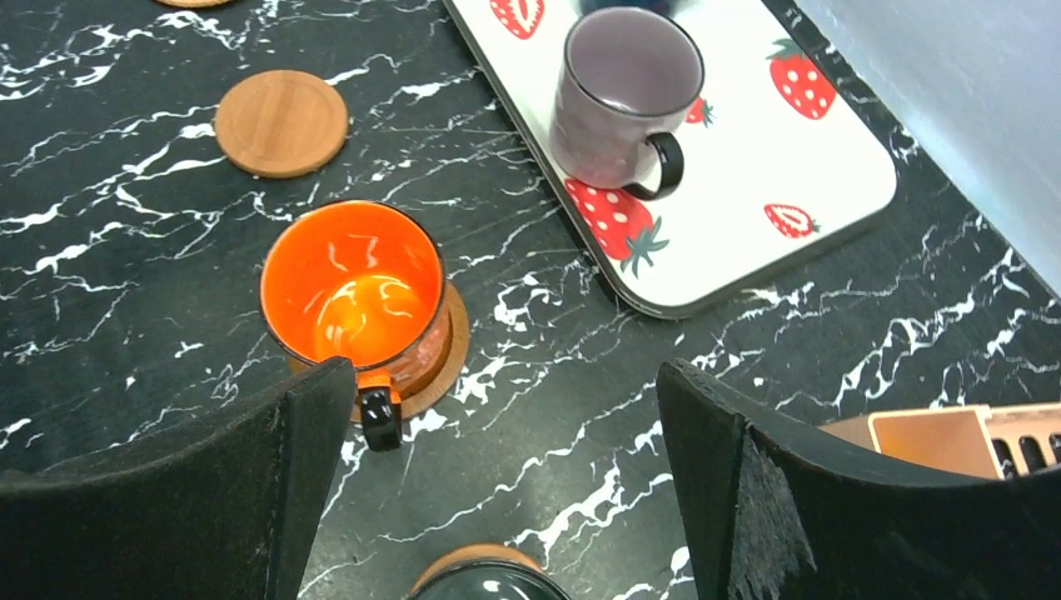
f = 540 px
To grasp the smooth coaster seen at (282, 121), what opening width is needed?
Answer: approximately 3.6 inches
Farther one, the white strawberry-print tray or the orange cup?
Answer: the white strawberry-print tray
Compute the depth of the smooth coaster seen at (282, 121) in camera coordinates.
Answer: approximately 15.0 inches
